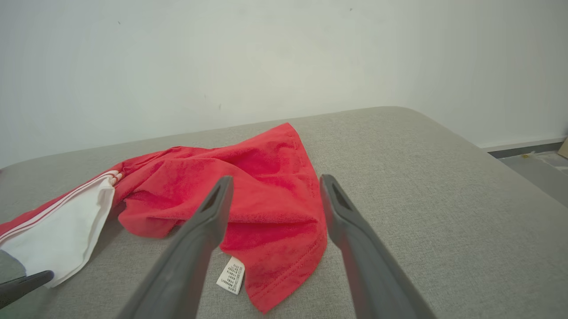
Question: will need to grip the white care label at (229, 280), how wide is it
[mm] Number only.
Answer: 22

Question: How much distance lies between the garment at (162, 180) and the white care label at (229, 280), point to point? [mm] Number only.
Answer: 134

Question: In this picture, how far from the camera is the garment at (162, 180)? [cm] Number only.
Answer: 24.5

